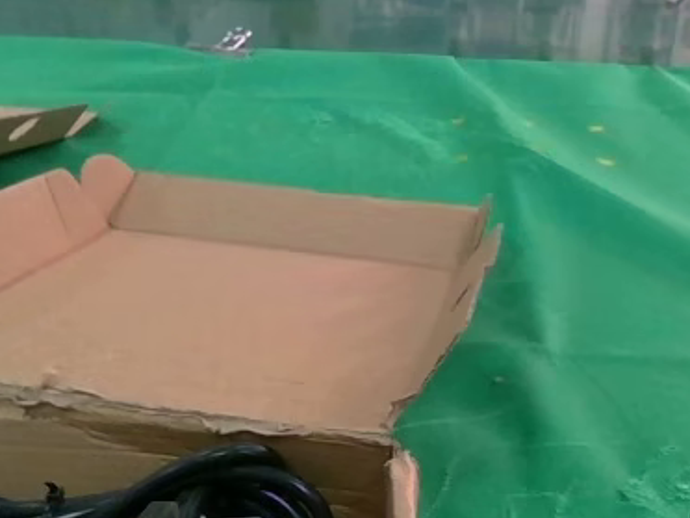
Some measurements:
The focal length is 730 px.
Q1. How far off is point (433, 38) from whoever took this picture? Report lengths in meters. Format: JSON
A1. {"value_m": 2.790}

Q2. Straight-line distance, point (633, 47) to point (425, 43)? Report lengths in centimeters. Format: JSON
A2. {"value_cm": 77.8}

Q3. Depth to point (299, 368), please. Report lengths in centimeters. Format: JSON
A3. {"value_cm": 33.4}

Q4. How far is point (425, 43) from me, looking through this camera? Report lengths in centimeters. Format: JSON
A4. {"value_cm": 274.4}

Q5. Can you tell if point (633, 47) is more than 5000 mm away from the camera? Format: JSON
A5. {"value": false}

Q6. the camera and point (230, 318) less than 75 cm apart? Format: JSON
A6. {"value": true}

